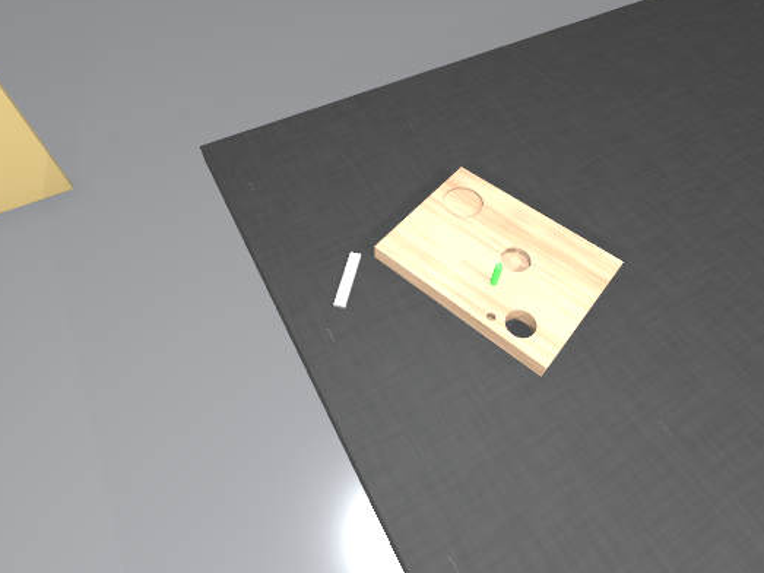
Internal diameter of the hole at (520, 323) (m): 0.03 m
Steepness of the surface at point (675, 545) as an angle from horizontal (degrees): 0°
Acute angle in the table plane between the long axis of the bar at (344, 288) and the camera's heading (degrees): 12°
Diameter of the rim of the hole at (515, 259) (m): 0.03 m
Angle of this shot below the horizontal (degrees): 58°
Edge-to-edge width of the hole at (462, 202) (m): 0.05 m
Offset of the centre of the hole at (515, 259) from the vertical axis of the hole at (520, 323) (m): 0.08 m
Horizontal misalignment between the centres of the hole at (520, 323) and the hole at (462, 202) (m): 0.17 m
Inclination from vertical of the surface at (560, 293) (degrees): 90°
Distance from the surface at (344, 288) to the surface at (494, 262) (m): 0.17 m
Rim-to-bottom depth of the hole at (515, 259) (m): 0.01 m
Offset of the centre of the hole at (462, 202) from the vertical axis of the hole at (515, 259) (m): 0.10 m
